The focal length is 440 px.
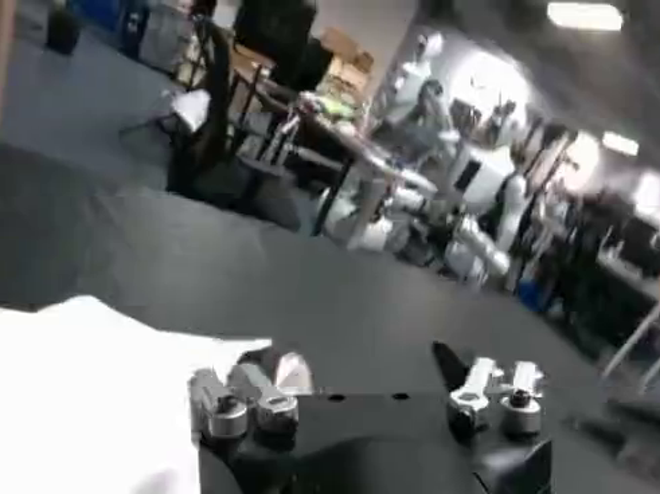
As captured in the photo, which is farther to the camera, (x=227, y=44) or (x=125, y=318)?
(x=227, y=44)

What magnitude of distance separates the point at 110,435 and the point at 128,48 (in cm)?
624.5

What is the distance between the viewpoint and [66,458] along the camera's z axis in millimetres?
211

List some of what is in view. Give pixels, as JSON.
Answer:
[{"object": "shirt", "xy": [47, 391]}]

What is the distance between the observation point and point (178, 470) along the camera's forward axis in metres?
0.232

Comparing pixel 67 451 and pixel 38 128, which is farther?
pixel 38 128

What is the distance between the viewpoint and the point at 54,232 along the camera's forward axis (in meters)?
0.409

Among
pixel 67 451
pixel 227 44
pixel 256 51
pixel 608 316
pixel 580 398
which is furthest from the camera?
pixel 608 316

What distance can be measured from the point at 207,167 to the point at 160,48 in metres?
4.439

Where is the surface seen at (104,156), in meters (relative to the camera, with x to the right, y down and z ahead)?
(-1.398, -0.563, 2.765)

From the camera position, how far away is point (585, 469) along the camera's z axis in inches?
17.54

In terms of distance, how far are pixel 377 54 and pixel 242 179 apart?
4920mm

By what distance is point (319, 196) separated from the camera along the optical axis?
3.845 meters

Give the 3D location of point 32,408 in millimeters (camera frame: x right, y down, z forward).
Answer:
(-150, 82, 225)

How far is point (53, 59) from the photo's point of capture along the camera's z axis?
407.7 centimetres

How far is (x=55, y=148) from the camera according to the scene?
8.385ft

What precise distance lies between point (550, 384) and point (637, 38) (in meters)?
4.622

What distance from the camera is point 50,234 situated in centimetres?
40.5
